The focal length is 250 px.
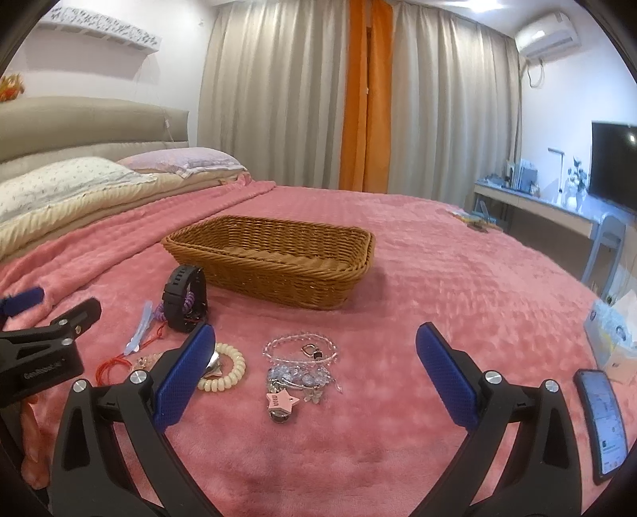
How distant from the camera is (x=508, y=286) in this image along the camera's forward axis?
0.346 metres

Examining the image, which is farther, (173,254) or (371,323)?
(173,254)

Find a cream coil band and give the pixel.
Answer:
[223, 368]

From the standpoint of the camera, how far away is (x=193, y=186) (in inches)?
35.84

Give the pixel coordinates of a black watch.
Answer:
[185,298]

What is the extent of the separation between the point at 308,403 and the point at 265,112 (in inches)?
87.26

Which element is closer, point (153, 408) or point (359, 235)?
point (153, 408)

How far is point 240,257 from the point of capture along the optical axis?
0.263m

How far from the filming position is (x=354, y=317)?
0.878 feet

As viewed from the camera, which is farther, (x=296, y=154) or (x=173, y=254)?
(x=296, y=154)

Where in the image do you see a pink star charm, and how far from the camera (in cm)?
(278, 401), 15.1 cm

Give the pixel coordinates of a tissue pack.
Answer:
[613, 338]

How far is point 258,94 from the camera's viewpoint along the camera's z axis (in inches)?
70.18

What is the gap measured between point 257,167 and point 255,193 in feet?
3.683

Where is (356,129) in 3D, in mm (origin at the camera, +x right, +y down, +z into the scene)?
(330, -1082, 1836)

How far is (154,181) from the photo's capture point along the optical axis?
0.667 metres

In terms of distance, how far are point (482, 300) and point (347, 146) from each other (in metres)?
1.886

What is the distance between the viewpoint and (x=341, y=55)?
1.570m

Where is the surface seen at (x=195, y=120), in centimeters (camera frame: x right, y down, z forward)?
(-115.9, -131.5, 186.0)

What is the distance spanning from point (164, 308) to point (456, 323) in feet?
1.076

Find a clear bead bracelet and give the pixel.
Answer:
(300, 346)

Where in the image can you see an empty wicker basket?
[274,258]

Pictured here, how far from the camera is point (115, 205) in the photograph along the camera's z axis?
0.512 metres
